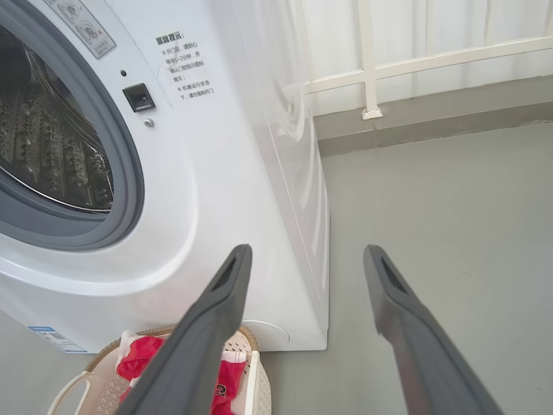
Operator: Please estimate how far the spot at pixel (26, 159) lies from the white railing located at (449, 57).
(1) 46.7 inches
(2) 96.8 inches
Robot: (1)
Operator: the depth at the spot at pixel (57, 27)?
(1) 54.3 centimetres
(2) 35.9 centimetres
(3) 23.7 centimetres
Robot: (3)
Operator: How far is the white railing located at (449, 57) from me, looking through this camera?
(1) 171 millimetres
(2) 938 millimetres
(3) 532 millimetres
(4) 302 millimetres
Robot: (2)
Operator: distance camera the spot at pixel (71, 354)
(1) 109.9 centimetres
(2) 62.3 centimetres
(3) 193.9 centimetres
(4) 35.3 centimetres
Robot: (2)
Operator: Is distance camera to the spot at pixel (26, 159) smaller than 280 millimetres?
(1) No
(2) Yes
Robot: (1)
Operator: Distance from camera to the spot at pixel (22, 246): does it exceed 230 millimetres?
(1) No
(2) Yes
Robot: (2)
